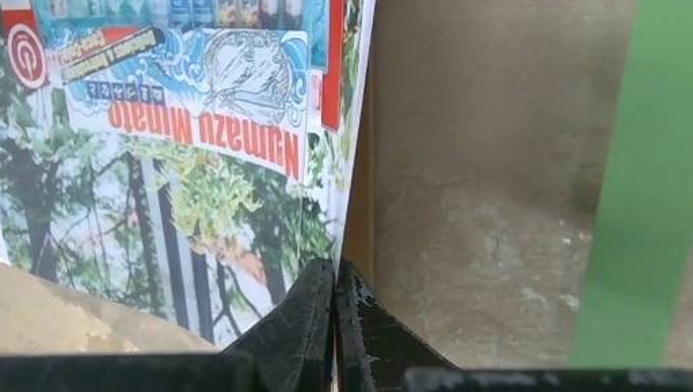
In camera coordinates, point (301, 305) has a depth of 10.7 cm.
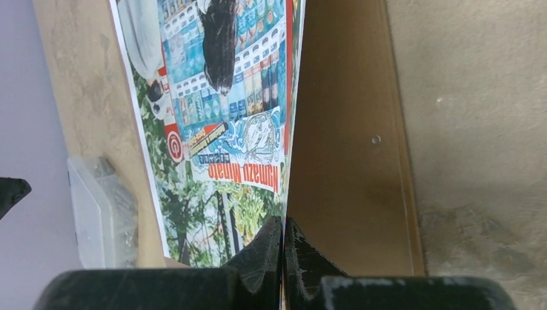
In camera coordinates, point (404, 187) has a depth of 14.4 cm.
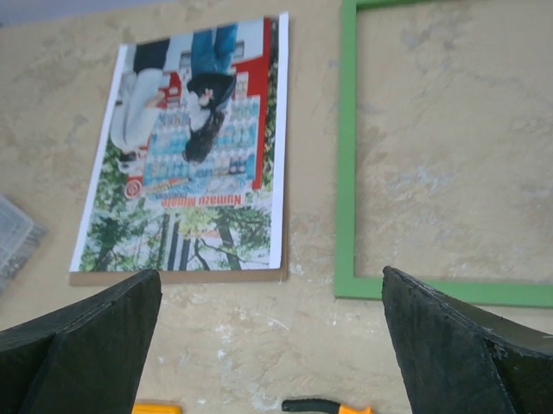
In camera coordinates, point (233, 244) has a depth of 46.4 cm.
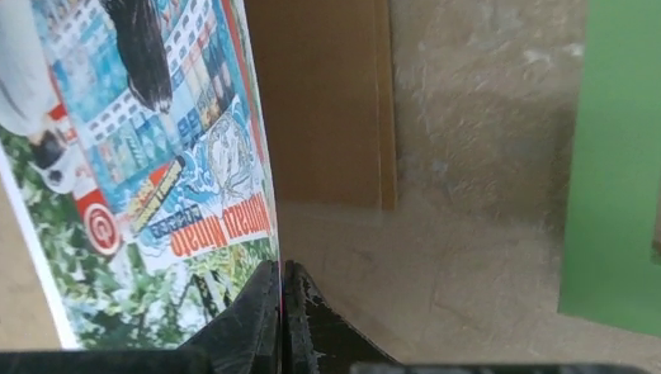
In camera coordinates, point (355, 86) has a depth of 19.4 cm.
